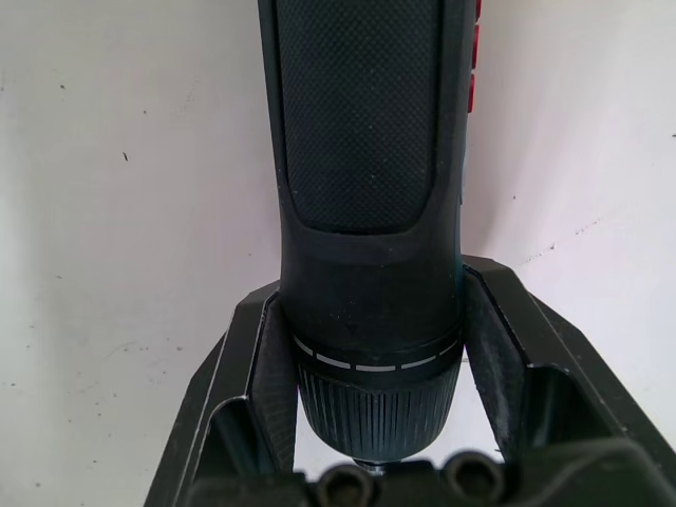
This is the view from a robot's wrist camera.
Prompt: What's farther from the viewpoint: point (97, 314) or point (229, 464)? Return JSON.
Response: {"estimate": "point (97, 314)"}

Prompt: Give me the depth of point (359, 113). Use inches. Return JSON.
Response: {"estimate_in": 2.5}

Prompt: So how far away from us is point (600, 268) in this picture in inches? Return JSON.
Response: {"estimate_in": 4.5}

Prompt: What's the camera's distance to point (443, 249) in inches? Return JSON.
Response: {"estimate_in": 2.9}

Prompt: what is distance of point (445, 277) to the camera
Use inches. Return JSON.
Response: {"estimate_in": 3.0}

